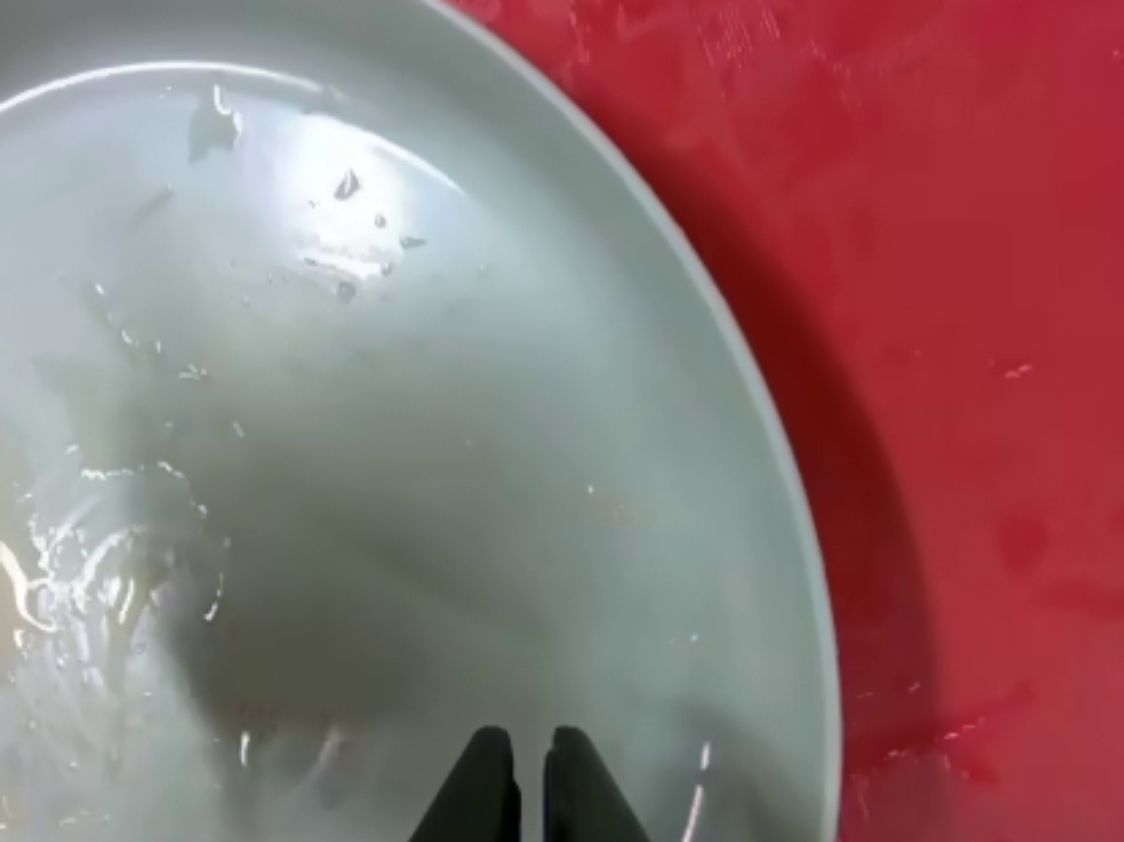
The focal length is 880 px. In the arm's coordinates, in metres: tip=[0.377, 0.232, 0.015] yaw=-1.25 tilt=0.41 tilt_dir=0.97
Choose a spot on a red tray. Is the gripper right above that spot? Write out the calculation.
Red tray: pixel (1081, 283)
Spot straight below the gripper: (566, 700)
Gap right in the image ≈ 0.056 m
Gap up in the image ≈ 0.052 m
Image right, in the arm's axes = (cos(yaw), sin(yaw)) = (cos(-1.25), sin(-1.25)) = (0.315, -0.949)
Image up, in the arm's axes = (-sin(yaw), cos(yaw)) = (0.949, 0.315)
Move = gap right * image right + gap up * image up = 0.056 * (0.315, -0.949) + 0.052 * (0.949, 0.315) = (0.067, -0.037) m
New position = tip + move = (0.377, 0.232) + (0.067, -0.037) = (0.444, 0.195) m
Length of the move = sqrt(0.067^2 + (-0.037)^2) = 0.077 m
Lined up (within 0.02 m)? 0.077 >= 0.02, so no
